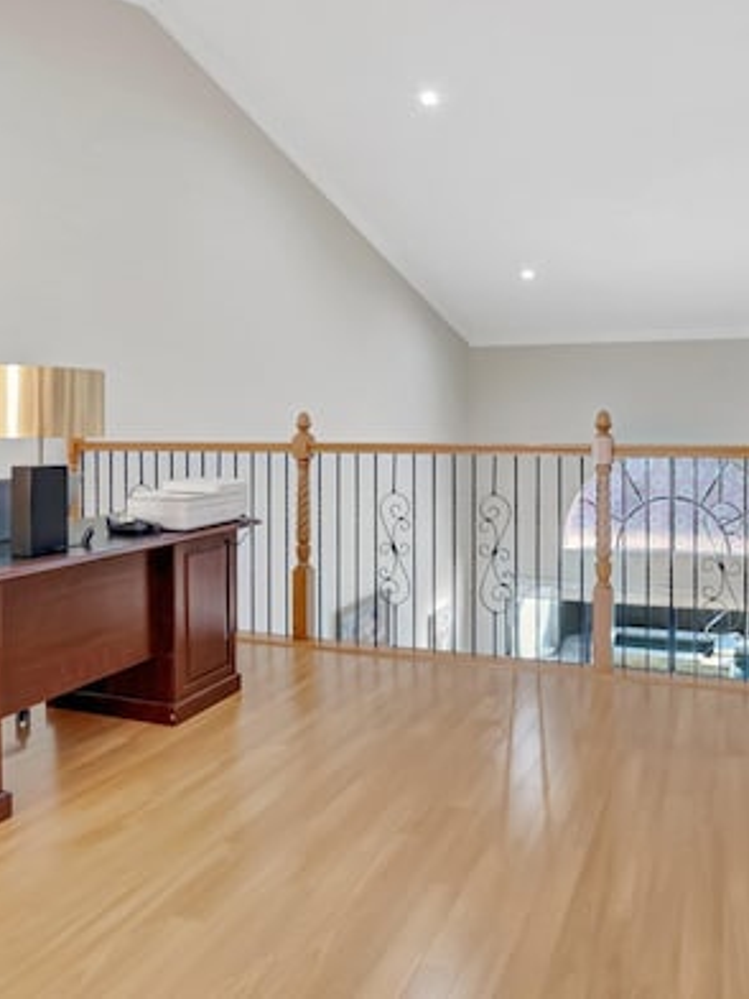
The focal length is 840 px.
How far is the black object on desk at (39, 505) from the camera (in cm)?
261.9
